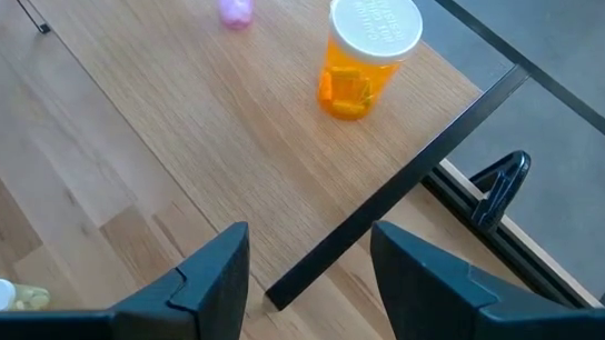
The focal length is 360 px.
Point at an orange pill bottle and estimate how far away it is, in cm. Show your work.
Position in the image: (375, 16)
Edges: (328, 46), (405, 58)
Size in the image = √((405 − 328)² + (58 − 46)²) = 78 px
Physical size ≈ 3.8 cm
Depth = focal length × physical size / size in the image = 360 × 3.8 / 78 = 17.5 cm
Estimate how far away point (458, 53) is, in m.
1.550
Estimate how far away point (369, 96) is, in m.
0.205
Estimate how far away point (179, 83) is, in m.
0.228
